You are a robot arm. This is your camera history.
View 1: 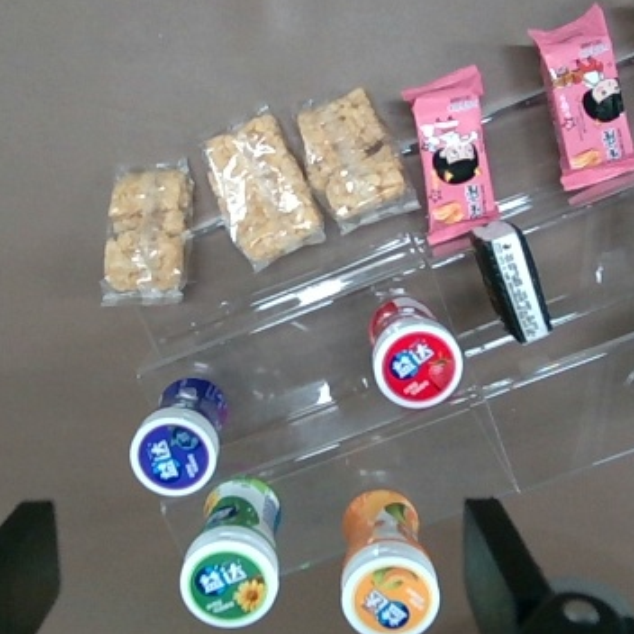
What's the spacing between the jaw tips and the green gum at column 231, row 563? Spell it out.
twenty-five centimetres
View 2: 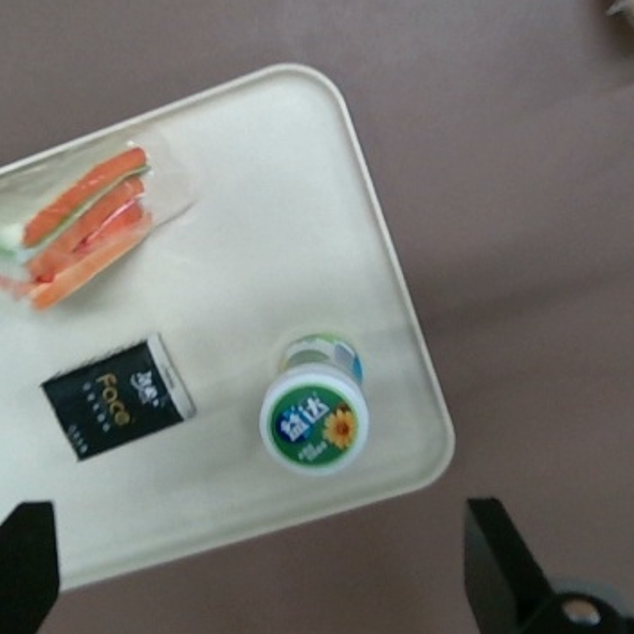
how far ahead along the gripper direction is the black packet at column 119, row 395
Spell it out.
twenty-four centimetres
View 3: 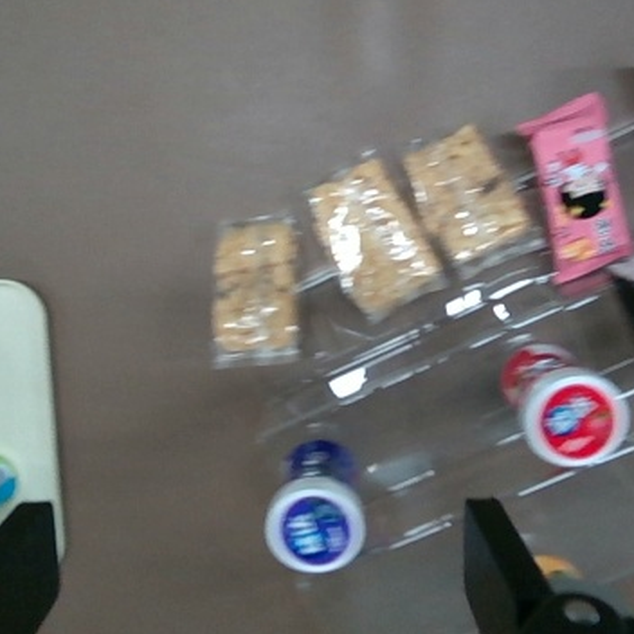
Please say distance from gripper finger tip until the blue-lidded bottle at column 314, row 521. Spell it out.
twenty-seven centimetres
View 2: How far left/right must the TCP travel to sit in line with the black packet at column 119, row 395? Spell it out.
left by ten centimetres
